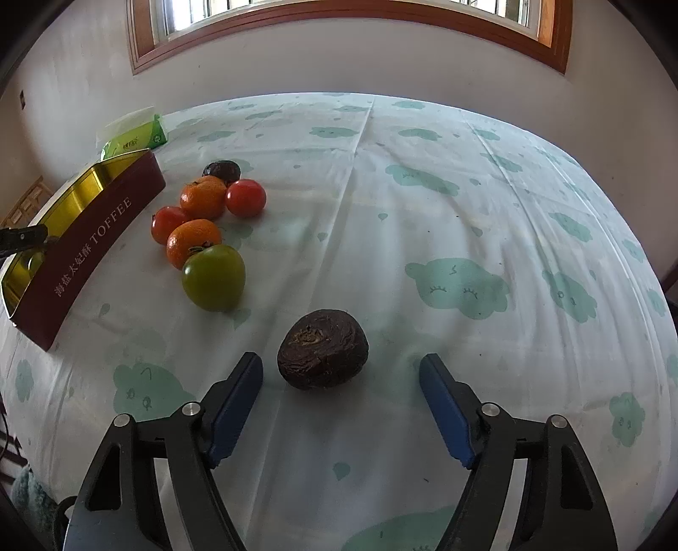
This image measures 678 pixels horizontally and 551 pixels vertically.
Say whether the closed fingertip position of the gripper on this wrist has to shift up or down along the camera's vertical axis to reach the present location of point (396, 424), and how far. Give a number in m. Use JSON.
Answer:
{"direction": "down", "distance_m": 0.026}

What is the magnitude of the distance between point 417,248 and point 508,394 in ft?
0.360

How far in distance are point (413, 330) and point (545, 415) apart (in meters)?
0.097

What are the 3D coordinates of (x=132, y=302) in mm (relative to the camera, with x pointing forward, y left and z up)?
(144, 149, -11)

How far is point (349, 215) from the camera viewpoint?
189 mm

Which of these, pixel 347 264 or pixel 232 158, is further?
pixel 232 158

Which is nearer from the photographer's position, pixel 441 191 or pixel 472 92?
pixel 441 191

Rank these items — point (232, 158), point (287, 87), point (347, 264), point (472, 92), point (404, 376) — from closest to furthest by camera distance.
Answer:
point (404, 376) → point (347, 264) → point (232, 158) → point (472, 92) → point (287, 87)

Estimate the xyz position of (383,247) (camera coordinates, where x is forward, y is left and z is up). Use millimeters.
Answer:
(170, -28, 26)

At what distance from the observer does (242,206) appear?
0.176 meters

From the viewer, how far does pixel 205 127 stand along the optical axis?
36.4 centimetres

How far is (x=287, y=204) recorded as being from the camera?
199 millimetres

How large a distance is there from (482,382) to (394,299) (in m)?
0.068

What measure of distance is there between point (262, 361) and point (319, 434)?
0.046m

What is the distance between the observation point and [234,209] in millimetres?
176

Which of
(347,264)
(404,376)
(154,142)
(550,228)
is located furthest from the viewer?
(154,142)

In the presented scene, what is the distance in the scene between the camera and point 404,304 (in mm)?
144

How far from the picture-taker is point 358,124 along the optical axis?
1.046ft

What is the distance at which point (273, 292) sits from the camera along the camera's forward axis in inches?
5.85

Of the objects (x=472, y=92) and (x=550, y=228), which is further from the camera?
(x=472, y=92)

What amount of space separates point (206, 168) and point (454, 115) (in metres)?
0.450

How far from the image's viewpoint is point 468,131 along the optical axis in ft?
1.109

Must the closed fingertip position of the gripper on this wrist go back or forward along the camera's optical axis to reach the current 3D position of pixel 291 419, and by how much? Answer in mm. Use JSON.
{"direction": "back", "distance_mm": 22}

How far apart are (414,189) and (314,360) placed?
0.591 feet

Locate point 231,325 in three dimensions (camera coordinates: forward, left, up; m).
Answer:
(0.135, 0.060, -0.021)

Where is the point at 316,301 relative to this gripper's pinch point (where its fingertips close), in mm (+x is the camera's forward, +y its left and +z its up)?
(16, 15, 29)

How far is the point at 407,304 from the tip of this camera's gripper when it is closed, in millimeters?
48
